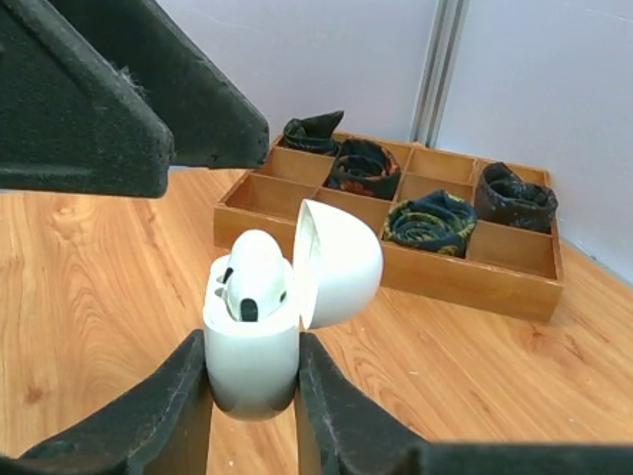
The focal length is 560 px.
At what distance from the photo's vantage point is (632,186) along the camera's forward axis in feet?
2.08

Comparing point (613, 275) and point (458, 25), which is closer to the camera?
point (613, 275)

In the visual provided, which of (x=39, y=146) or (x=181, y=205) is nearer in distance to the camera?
(x=39, y=146)

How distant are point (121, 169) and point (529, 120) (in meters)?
0.74

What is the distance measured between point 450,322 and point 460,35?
19.29 inches

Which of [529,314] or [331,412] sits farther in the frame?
[529,314]

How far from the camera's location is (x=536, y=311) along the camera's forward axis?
537mm

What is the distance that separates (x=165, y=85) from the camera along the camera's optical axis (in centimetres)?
15.3

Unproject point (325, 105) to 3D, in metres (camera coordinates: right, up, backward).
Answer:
(0.012, 0.192, -0.826)

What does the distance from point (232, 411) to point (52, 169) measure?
6.0 centimetres

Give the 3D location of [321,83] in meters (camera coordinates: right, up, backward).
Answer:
(0.006, 0.217, -0.806)

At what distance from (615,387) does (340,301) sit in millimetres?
458

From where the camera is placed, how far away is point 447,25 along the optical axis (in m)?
0.83

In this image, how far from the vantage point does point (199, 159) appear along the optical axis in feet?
0.51

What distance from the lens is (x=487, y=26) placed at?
79.0cm

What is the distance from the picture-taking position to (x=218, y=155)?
6.08 inches

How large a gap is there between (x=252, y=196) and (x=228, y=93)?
506 mm

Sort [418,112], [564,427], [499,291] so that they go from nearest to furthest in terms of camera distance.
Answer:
[564,427], [499,291], [418,112]

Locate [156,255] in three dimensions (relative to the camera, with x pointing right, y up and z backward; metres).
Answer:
(-0.167, -0.019, -0.573)

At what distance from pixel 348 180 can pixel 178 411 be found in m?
0.55

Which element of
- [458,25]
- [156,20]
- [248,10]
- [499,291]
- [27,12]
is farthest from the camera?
[458,25]

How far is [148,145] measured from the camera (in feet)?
0.31

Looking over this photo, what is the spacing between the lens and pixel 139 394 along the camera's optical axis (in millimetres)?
96
